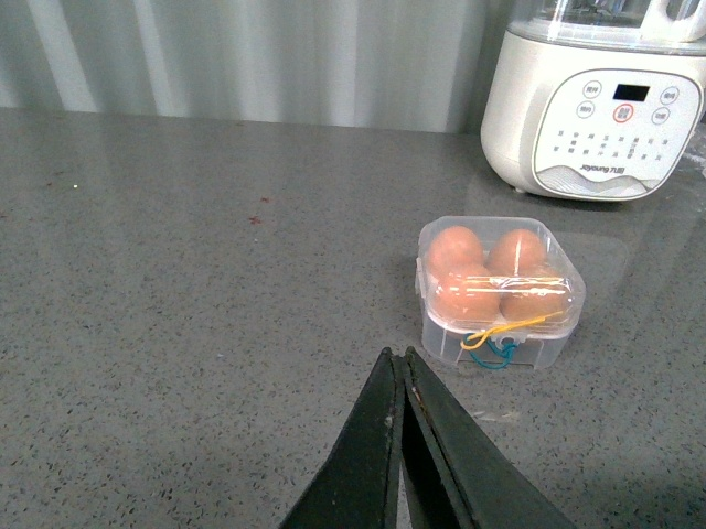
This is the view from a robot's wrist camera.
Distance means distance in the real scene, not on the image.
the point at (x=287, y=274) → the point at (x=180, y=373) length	12.5 cm
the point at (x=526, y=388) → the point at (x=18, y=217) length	48.6 cm
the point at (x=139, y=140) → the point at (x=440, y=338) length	56.6 cm
